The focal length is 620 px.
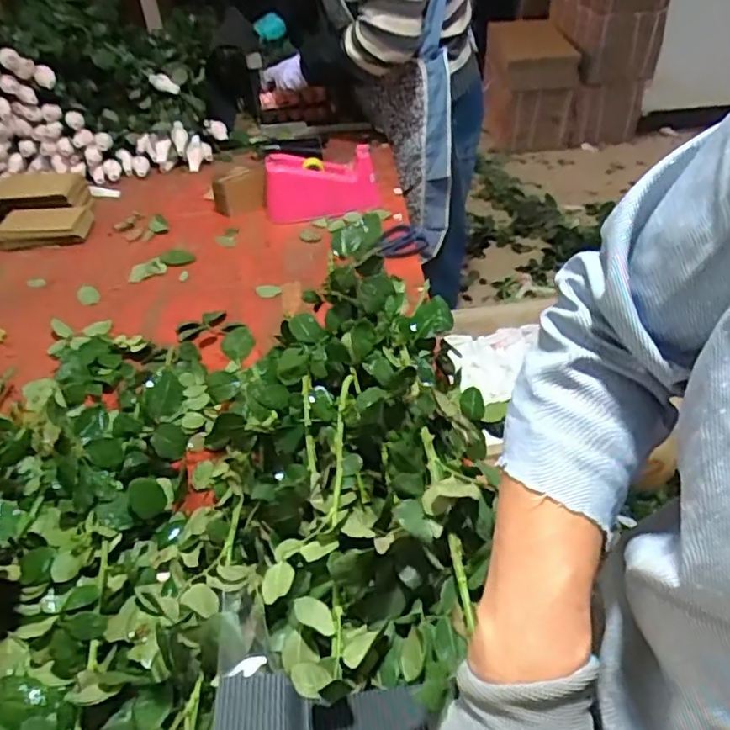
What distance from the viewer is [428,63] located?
53.47 inches

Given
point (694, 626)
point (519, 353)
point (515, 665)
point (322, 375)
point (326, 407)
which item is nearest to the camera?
point (694, 626)

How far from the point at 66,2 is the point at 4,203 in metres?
0.673

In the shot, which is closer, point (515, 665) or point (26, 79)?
point (515, 665)

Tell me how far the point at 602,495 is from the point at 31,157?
4.446ft

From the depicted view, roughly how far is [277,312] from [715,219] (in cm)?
77.9

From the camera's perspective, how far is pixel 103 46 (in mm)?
1470

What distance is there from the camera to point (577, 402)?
35.5 cm

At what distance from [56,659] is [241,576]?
0.625 ft

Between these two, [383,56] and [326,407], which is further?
[383,56]

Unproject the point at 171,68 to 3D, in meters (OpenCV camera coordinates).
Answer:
(-0.457, -0.699, 1.455)

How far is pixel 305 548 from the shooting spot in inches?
19.12

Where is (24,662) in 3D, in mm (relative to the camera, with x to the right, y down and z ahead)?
(-304, 266, 552)

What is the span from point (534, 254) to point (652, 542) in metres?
2.348

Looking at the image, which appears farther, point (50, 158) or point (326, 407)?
point (50, 158)

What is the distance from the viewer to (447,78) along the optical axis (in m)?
1.353

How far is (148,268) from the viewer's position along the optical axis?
1.066 m

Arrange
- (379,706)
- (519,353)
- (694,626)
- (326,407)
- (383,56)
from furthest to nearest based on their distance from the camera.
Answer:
(519,353) → (383,56) → (326,407) → (379,706) → (694,626)

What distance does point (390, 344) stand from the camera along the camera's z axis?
0.636 meters

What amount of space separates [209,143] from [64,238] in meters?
0.429

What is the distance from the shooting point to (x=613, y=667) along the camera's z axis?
372mm

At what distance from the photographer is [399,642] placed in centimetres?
45.6

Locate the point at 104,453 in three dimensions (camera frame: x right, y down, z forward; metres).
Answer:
(-0.290, 0.099, 0.687)
